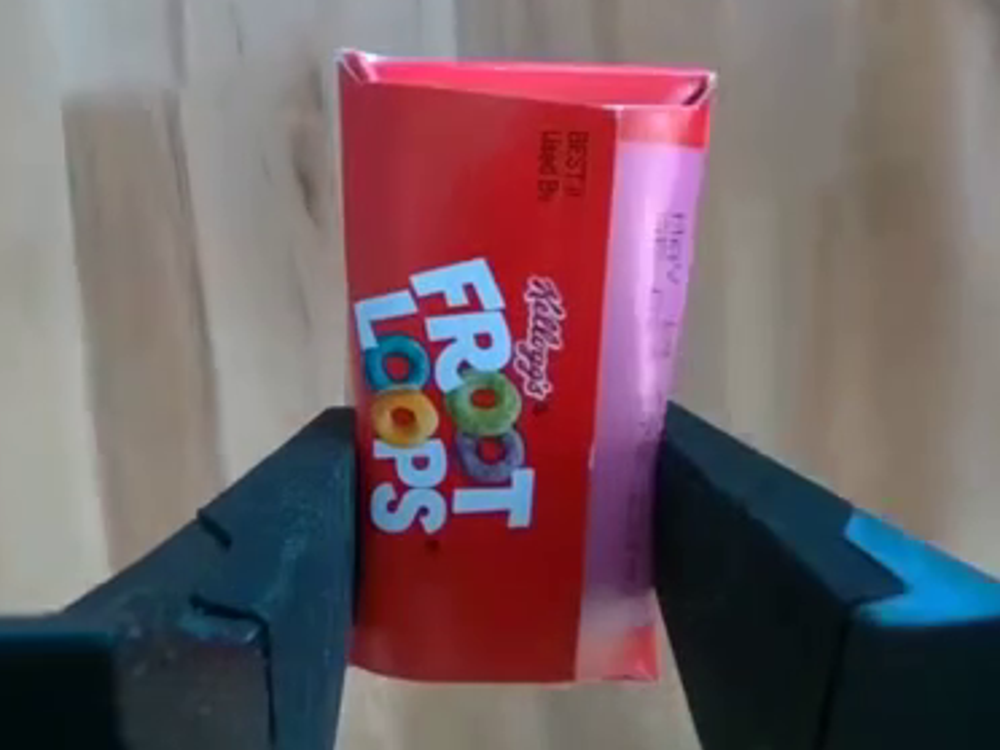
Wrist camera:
Query: How wide does the hand have to open to take the small red cardboard cereal box, in cm? Digits only.
Result: 3.3
Query: please estimate depth for the small red cardboard cereal box
In cm, please. Digits only.
Result: 8.4
Query: Report the longest visible dimension of the small red cardboard cereal box. In cm, please. Digits only.
Result: 6.5
